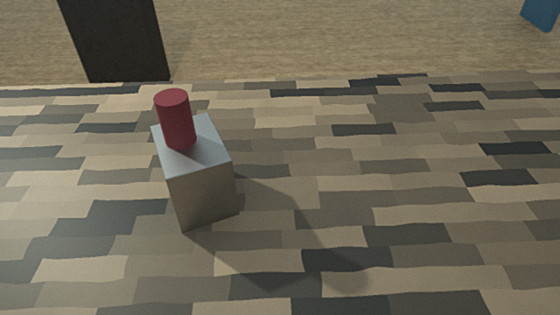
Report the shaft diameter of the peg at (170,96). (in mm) 21 millimeters
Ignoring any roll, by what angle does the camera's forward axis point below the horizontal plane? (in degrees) 41°
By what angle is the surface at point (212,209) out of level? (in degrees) 90°
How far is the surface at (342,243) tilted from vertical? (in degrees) 90°
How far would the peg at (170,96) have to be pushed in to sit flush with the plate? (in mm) 34 millimeters
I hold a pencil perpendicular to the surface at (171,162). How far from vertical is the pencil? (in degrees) 0°
